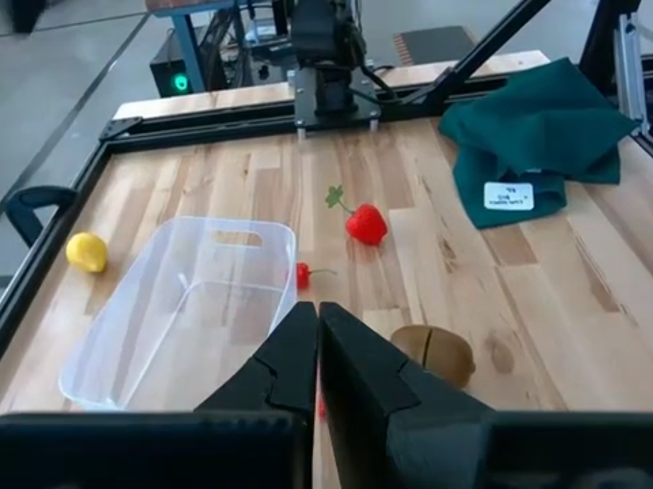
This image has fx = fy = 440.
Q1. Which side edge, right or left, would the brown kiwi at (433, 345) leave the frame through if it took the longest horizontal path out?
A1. Left.

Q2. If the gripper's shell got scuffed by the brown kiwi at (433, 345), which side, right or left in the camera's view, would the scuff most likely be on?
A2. Right.

